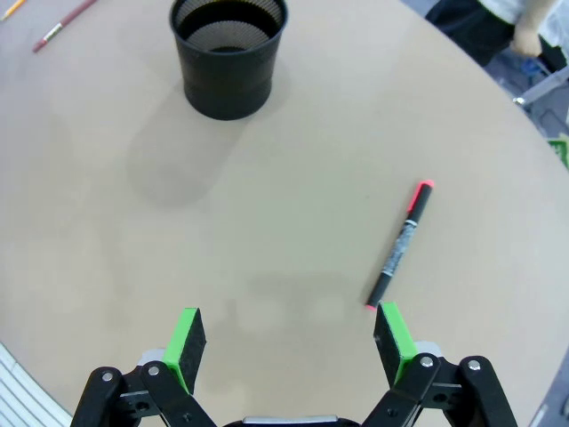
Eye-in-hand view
1. the camera and pixel 391,316 more than 280 millimetres apart? Format: JSON
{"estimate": false}
2. Give the depth of the red-and-black pen at 399,245 relative to the camera. Give it in mm. Format: JSON
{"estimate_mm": 275}
3. How far away does pixel 85,336 sit from the point where this was shot (mm)? Format: JSON
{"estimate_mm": 231}
4. Range to pixel 304,32 (mm)? Format: JSON
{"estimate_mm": 302}
5. Please determine how far apart pixel 382,220 and the red-and-black pen at 399,245 are. Give it in mm. Format: JSON
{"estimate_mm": 27}
